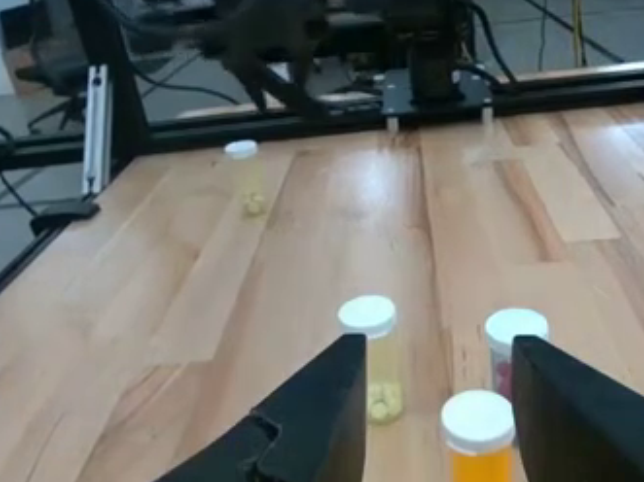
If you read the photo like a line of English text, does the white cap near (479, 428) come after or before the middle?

after

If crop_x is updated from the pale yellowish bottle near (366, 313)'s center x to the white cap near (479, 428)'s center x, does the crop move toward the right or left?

right

